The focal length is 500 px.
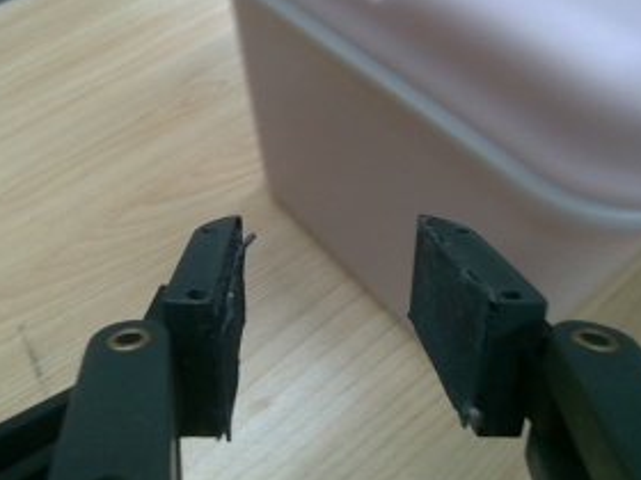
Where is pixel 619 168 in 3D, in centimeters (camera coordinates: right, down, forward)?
(6.2, -1.5, 10.8)

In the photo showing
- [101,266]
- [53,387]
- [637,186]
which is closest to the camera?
[637,186]

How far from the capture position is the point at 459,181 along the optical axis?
0.418ft

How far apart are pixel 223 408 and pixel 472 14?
0.096 meters

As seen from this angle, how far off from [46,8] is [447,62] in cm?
35.1

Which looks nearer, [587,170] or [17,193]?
[587,170]

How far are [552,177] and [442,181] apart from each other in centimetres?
2.8

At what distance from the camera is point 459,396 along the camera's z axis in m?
0.085

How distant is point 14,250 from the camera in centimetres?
24.4

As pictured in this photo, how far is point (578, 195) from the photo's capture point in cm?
11.5

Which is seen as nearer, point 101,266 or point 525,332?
point 525,332

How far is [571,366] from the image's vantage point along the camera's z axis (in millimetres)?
66

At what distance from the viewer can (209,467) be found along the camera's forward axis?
19.6 cm

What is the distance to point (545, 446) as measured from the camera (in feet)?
0.237

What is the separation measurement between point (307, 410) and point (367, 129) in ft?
0.389

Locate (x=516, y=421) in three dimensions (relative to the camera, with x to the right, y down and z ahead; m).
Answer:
(0.030, 0.028, 0.080)

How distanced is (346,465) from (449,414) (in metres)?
0.047

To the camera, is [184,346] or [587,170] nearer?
[184,346]

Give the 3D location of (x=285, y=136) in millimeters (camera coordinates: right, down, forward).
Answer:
(-15, -43, 204)

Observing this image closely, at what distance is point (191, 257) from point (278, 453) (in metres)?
0.141

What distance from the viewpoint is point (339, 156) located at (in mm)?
182

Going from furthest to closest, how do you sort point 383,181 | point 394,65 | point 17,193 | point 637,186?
point 17,193, point 383,181, point 394,65, point 637,186

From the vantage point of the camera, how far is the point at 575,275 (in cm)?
12.8
